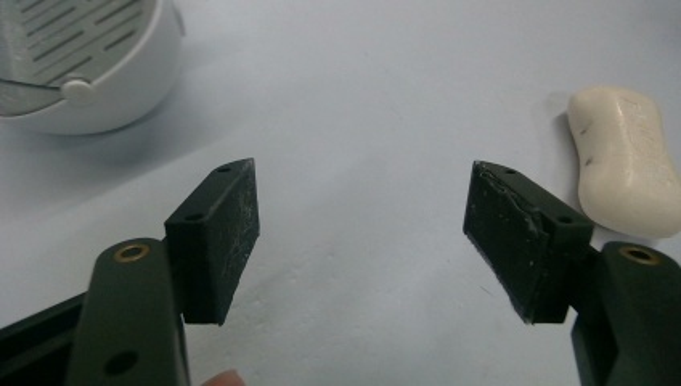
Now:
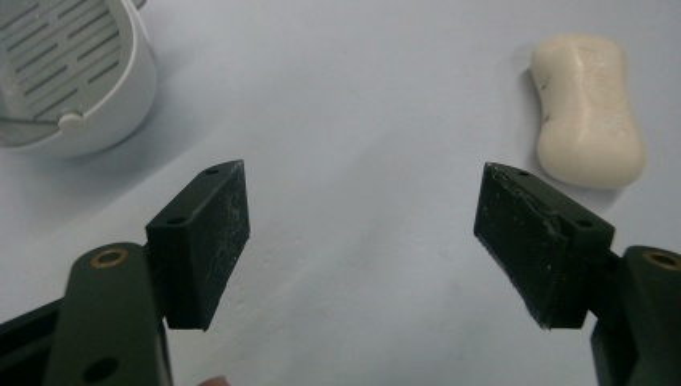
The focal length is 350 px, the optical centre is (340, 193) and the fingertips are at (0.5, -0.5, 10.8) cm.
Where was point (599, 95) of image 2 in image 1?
[644, 145]
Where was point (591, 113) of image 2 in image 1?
[638, 160]
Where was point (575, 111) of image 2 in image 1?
[622, 157]
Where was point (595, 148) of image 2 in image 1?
[644, 195]
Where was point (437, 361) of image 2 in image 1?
out of view
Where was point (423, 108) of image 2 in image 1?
[461, 136]
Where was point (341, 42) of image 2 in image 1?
[377, 60]
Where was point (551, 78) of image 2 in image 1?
[593, 123]
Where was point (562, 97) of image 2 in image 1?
[606, 142]
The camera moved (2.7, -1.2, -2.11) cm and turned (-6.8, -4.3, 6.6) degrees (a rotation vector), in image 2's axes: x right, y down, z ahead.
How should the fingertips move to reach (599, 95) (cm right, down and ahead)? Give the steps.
In image 1: (644, 145)
Lens distortion: small
With the camera's turn undone = (644, 145) rotated by (6.8, 4.3, -6.6) degrees = (693, 56)
Disparity in x = 693 - 599 = 94 px
Pixels from centre = 693 - 340 = 353 px
Depth = (focal length * move right - pixels from centre * move ahead) / disparity = (350 * 2.7 - 353 * (-2.11)) / 94 = (945 - (-744.83)) / 94 = 1689.83 / 94 = 18.0 cm
Right of the camera ≈ 13.5 cm
Down from the camera ≈ -5.1 cm
Offset = (right, down, depth) - fingertips = (13.5, -5.1, 18.0) - (0.5, -0.5, 10.8) = (13.0, -4.6, 7.2) cm
Between the fingers? no
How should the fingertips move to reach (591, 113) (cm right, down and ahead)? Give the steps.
In image 1: (638, 160)
Lens distortion: small
With the camera's turn undone = (638, 160) rotated by (6.8, 4.3, -6.6) degrees = (686, 74)
Disparity in x = 686 - 591 = 95 px
Pixels from centre = 686 - 340 = 346 px
Depth = (focal length * move right - pixels from centre * move ahead) / disparity = (350 * 2.7 - 346 * (-2.11)) / 95 = (945 - (-730.06)) / 95 = 1675.06 / 95 = 17.6 cm
Right of the camera ≈ 12.8 cm
Down from the camera ≈ -4.1 cm
Offset = (right, down, depth) - fingertips = (12.8, -4.1, 17.6) - (0.5, -0.5, 10.8) = (12.3, -3.6, 6.8) cm
Between the fingers? no
